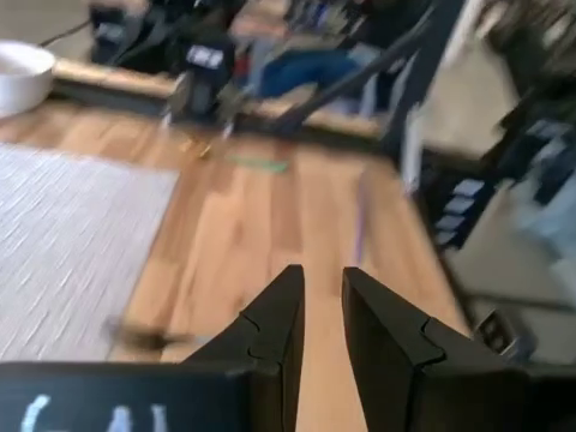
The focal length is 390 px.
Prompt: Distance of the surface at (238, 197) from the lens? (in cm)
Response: 55.3 centimetres

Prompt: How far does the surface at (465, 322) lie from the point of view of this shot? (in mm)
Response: 448 millimetres

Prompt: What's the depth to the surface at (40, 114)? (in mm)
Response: 618 millimetres

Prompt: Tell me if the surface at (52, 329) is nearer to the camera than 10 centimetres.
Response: Nope

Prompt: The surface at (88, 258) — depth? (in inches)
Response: 16.0 inches

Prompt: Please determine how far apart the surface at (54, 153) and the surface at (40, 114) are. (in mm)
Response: 124 millimetres

